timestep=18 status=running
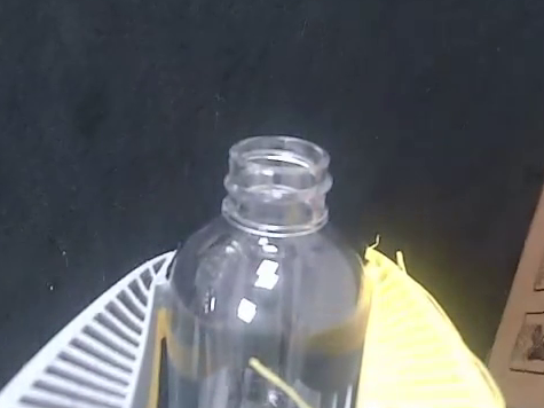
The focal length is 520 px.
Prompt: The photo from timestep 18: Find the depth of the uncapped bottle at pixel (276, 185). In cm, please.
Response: About 11.0 centimetres

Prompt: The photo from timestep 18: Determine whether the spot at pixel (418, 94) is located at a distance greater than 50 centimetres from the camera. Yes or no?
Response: No

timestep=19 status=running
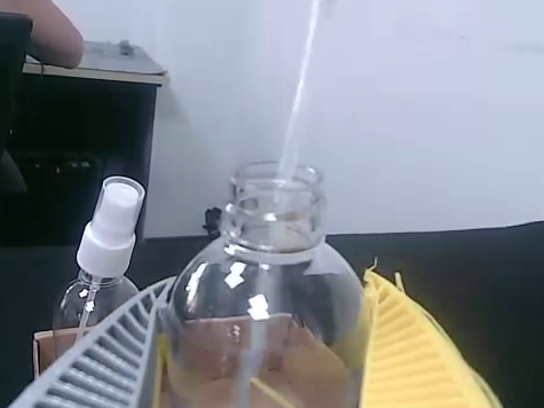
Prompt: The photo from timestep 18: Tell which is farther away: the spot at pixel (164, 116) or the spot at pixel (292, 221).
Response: The spot at pixel (164, 116)

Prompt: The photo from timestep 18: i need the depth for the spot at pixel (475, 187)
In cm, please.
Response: About 22.5 centimetres

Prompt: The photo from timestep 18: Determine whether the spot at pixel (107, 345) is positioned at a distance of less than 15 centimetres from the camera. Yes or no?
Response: Yes

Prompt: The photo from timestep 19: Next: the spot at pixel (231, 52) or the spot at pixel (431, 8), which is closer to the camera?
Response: The spot at pixel (431, 8)

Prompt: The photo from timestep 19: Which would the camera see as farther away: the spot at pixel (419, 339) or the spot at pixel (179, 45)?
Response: The spot at pixel (179, 45)

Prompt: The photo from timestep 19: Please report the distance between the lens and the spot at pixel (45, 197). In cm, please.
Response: About 146.1 centimetres

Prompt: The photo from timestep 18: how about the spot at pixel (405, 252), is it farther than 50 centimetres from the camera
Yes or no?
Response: No

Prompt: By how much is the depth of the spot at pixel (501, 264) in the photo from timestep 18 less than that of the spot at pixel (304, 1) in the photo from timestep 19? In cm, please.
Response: 107.8 centimetres

